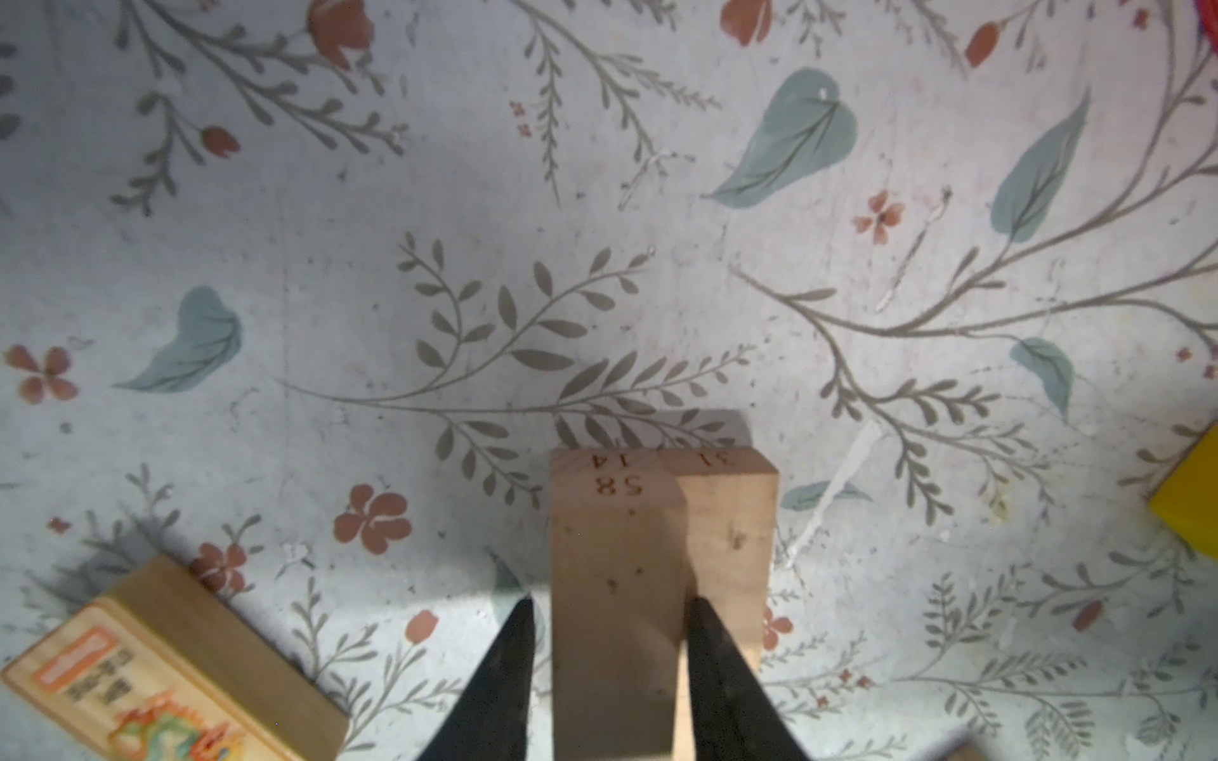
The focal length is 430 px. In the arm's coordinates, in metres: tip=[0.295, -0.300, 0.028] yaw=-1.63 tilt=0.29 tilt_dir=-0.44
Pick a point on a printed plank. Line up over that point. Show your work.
Printed plank: pixel (165, 673)
Going straight down, the gripper lands at: (605, 628)
Offset right in the picture ≈ -0.092 m
Offset up in the picture ≈ -0.004 m
Picture right, in the arm's axes = (cos(yaw), sin(yaw)) = (cos(-1.63), sin(-1.63)) = (-0.059, -0.998)
Picture up, in the arm's axes = (-sin(yaw), cos(yaw)) = (0.998, -0.059)
Move = offset right × picture right + offset up × picture up = -0.092 × (-0.059, -0.998) + (-0.004) × (0.998, -0.059) = (0.001, 0.092) m
Target = tip + move = (0.295, -0.300) + (0.001, 0.092) = (0.296, -0.208) m
Distance to move = √(0.001² + 0.092²) = 0.092 m
Already lined up (within 0.02 m)? 0.092 ≥ 0.02, so no
